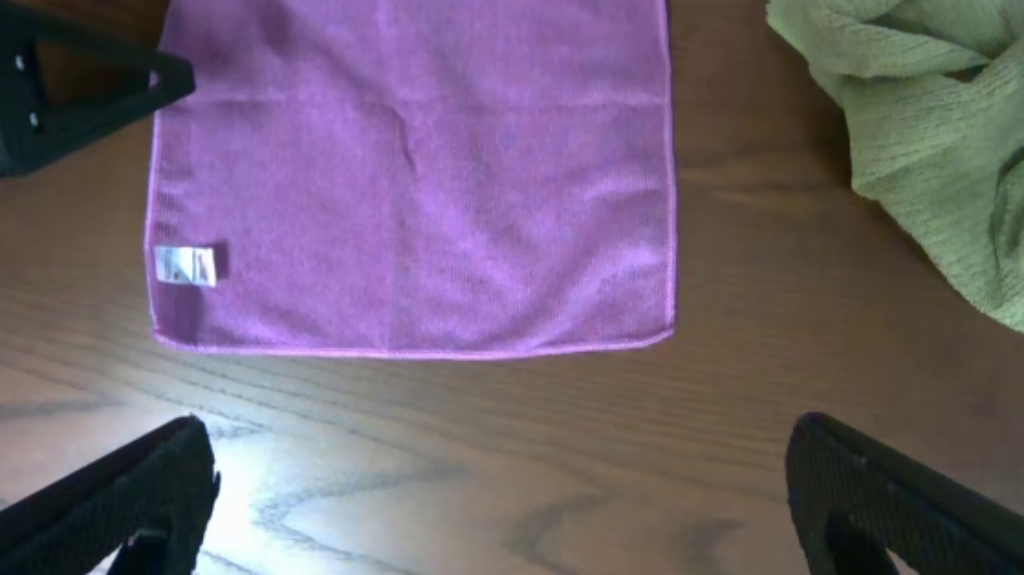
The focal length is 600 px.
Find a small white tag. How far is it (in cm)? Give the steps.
Location: (185, 264)
Edges: (156, 267), (213, 267)
Size in the image = 213 − 156 = 57 px
Physical size ≈ 3.2 cm
Depth = focal length × physical size ÷ size in the image = 600 × 3.2 ÷ 57 = 33.7 cm
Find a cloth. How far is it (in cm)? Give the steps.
Location: (413, 165)
Edges: (156, 137), (669, 137)
Size in the image = 669 − 156 = 513 px
Physical size ≈ 29.5 cm
Depth = focal length × physical size ÷ size in the image = 600 × 29.5 ÷ 513 = 34.5 cm
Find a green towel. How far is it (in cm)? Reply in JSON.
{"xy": [925, 4], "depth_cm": 32.6}
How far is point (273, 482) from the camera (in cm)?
32.9
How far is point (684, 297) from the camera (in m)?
0.344
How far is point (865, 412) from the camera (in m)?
0.343
